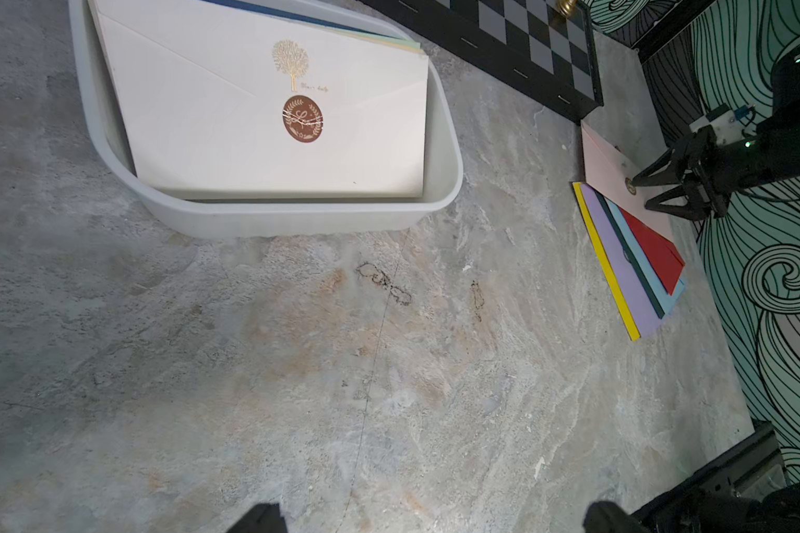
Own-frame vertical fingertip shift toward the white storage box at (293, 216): up
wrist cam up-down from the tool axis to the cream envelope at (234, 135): up by 8.3 centimeters
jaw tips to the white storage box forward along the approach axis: 18.7 centimeters
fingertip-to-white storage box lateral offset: left by 9.9 centimeters
